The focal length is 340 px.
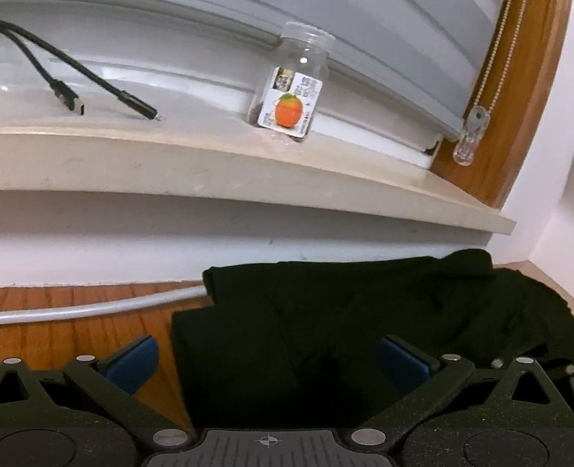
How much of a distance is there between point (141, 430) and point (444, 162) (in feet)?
1.666

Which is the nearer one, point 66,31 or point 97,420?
point 97,420

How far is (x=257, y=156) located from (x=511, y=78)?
0.425m

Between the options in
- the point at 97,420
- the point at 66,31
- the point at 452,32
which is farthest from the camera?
the point at 452,32

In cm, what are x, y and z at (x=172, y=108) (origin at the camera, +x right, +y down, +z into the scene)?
(-7.1, -8.0, 19.6)

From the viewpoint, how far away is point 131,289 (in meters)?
0.208

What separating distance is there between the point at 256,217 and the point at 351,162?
86 mm

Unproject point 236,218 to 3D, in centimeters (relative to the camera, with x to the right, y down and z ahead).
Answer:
(-3.5, -1.0, 23.5)

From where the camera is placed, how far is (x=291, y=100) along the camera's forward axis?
22.4 centimetres

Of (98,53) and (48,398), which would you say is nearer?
(48,398)

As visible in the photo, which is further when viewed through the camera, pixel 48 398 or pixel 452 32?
pixel 452 32

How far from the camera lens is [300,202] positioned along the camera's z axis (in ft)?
0.665

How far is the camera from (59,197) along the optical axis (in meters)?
0.161

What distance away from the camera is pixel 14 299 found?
6.10 inches

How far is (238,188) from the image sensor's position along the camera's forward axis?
175 millimetres

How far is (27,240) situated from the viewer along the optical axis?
15.9cm

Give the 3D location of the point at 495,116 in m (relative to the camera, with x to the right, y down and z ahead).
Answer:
(0.294, -0.168, 0.391)

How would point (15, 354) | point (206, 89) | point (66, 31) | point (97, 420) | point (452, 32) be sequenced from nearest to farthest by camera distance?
point (97, 420)
point (15, 354)
point (66, 31)
point (206, 89)
point (452, 32)

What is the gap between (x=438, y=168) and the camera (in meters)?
0.471

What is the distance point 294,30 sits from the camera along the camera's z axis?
21.2 centimetres

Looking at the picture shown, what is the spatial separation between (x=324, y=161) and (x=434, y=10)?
26.9 centimetres

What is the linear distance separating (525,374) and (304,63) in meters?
0.225

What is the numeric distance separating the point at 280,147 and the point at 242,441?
0.545 feet
